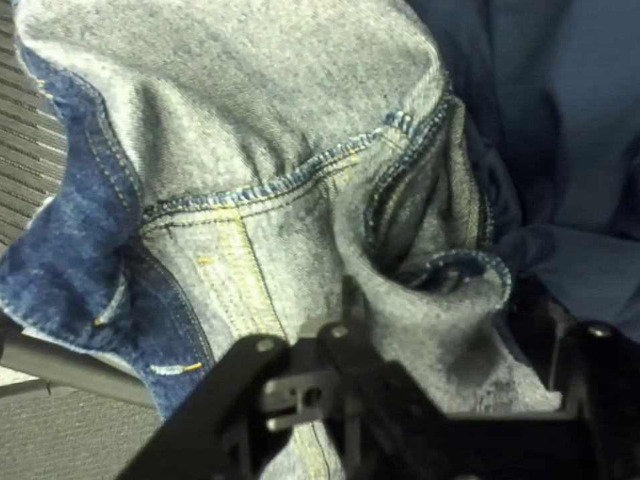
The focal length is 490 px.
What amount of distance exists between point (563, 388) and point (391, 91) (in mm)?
112

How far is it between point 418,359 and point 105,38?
16.7 centimetres

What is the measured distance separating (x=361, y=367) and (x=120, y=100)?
0.130 m

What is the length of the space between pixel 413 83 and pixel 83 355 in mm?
316

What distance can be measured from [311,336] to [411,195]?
66 mm

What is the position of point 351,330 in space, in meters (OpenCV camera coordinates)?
(0.008, 0.023, 0.125)

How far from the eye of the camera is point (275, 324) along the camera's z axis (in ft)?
0.688

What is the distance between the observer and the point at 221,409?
9.6cm

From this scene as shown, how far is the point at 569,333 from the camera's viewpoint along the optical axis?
0.122 m

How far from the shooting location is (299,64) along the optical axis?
0.183m

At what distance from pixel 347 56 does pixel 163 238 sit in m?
0.101

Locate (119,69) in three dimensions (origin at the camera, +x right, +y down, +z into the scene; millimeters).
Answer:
(-70, -60, 176)

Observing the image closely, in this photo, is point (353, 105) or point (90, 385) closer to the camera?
point (353, 105)

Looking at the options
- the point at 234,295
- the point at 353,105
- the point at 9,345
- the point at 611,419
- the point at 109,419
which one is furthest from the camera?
the point at 109,419

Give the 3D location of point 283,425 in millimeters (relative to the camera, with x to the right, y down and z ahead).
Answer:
(-9, 45, 118)

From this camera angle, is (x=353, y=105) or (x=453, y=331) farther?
(x=353, y=105)

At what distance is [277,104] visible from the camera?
0.195m

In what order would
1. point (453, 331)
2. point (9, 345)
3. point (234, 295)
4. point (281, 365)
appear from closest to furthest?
point (281, 365), point (453, 331), point (234, 295), point (9, 345)

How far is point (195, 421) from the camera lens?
0.307 feet

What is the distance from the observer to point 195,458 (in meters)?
0.085

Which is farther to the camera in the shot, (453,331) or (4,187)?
(4,187)

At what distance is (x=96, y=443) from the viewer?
35.43 inches

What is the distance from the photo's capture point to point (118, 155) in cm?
17.4
